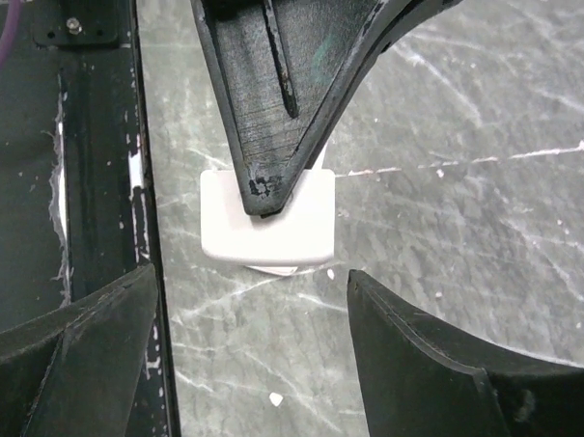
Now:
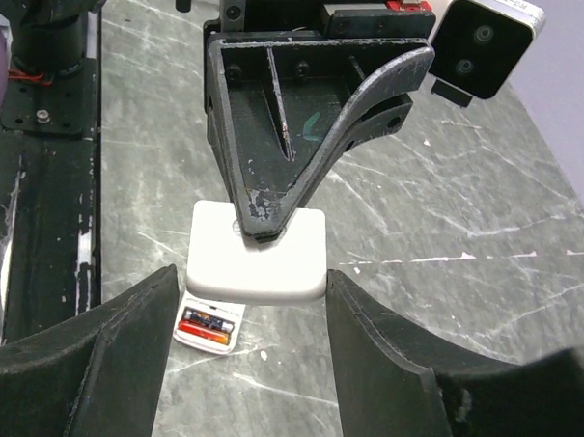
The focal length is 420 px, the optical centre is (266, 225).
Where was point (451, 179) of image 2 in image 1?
[574, 45]
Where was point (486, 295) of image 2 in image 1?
out of view
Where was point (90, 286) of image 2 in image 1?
[145, 211]
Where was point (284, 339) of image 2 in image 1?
[353, 255]
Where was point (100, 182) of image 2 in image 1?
[145, 95]
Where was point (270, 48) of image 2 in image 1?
out of view
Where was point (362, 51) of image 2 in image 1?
moved
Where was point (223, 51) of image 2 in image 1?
moved
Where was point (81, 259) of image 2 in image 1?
[134, 183]
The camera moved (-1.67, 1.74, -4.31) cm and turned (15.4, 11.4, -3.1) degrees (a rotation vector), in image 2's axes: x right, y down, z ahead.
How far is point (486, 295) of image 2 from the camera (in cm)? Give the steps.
Match in image 1: out of view, so can't triangulate
Depth by eye ≈ 49.3 cm
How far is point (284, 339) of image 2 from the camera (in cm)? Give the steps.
Match in image 1: (353, 255)
Lens distortion: small
Without the rotation = (353, 255) rotated by (-15.4, -11.4, 3.1) degrees = (265, 375)
Disparity in y = 375 - 339 = 36 px
Pixels from centre = 375 - 225 = 150 px
Depth = (focal length * move down - pixels from centre * move ahead) / disparity = (420 * 1.74 - 150 * (-4.31)) / 36 = (730.8 - (-646.5)) / 36 = 1377.3 / 36 = 38.3 cm
